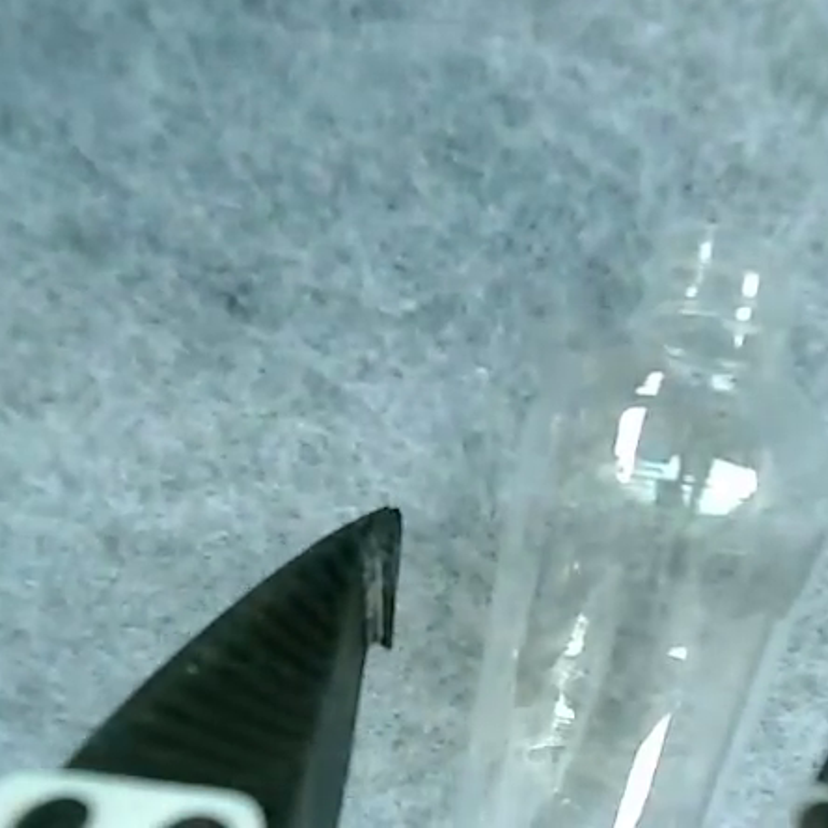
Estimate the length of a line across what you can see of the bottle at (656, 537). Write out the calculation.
Actual size ≈ 5.2 cm
Edges: (500, 515), (816, 561)
Size in pixels = √((816 - 500)² + (561 - 515)²) = 319 px
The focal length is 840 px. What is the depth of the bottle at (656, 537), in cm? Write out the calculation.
Distance from the camera = focal length · actual size / size in pixels = 840 · 5.2 / 319 = 13.7 cm
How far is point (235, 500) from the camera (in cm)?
14.2
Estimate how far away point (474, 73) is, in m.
0.108
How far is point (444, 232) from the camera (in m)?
0.118
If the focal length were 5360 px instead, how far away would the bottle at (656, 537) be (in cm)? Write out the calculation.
Distance from the camera = focal length · actual size / size in pixels = 5360 · 5.2 / 319 = 87.4 cm
